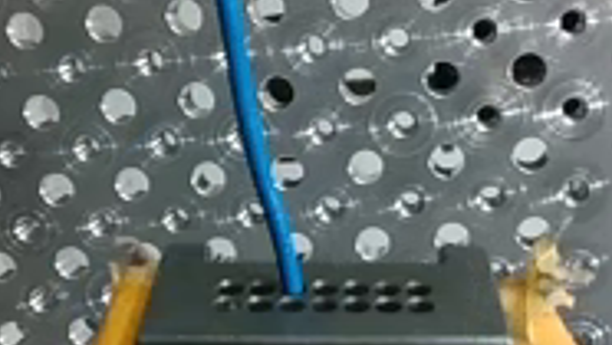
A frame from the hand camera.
Estimate the camera's range to the point at (103,27).
=> around 248 millimetres
How far into the scene is the point at (297,106), counting from the camera?
=> around 246 millimetres
Which one is less deep in the scene, the point at (347,156) or the point at (248,294)?
=> the point at (248,294)
